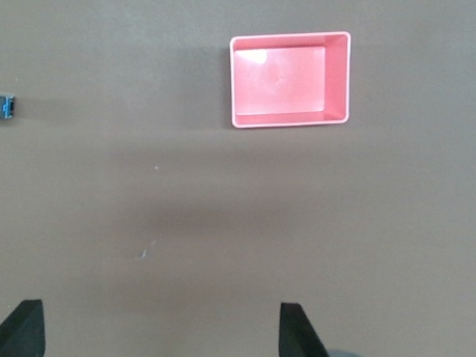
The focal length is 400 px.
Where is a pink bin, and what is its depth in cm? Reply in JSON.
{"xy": [289, 79], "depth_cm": 55.3}
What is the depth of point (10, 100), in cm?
55.2
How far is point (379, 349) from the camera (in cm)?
63.3
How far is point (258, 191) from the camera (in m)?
0.585
